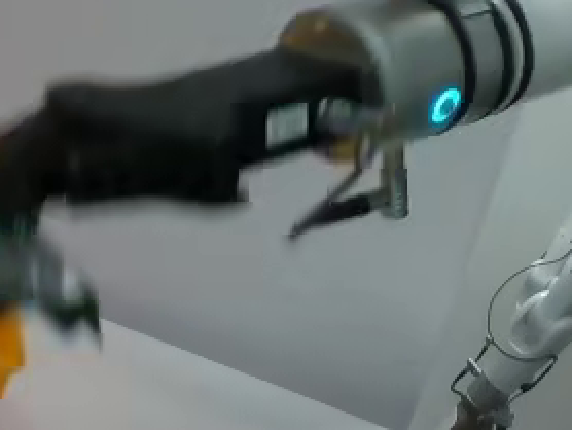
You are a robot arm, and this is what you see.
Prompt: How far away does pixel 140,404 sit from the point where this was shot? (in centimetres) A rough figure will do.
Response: 72 centimetres.

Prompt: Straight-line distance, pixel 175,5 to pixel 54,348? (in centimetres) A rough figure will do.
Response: 24 centimetres.

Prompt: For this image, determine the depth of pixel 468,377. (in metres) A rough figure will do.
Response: 2.15 metres.

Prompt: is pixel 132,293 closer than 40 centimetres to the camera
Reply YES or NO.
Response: NO.

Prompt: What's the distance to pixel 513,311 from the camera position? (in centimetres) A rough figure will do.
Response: 212 centimetres.

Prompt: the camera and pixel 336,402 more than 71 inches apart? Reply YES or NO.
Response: NO.

